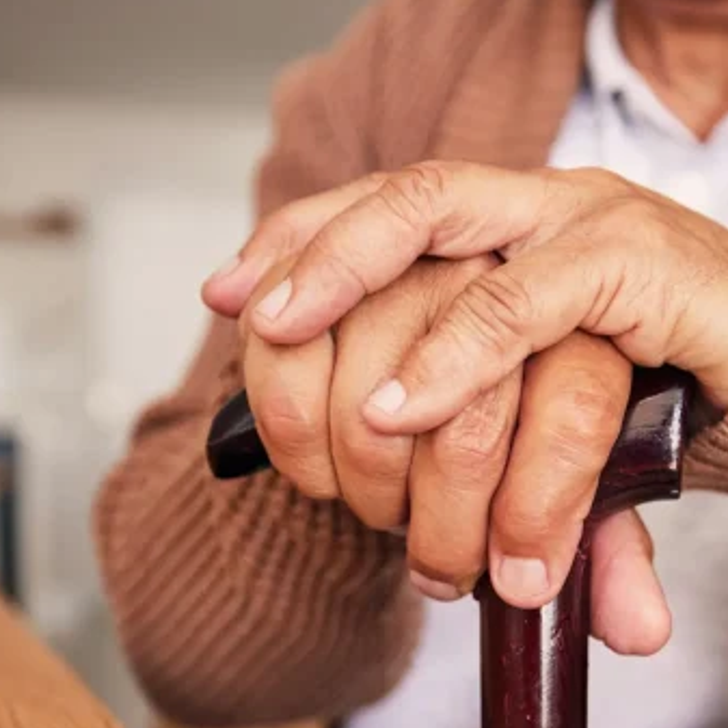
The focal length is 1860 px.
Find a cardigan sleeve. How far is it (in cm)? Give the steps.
Position in the image: (258, 536)
Opposite edges: (232, 718), (368, 11)
Span in pixels = √((368 − 232)² + (718 − 11)²) = 720 px
Physical span ≈ 30.3 cm
Depth = focal length × physical span / span in pixels = 1860 × 30.3 / 720 = 78.3 cm
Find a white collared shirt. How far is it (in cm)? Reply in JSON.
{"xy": [653, 698], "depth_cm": 79.1}
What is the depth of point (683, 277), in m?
0.545
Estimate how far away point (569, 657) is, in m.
0.527
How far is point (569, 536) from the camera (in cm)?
53.1
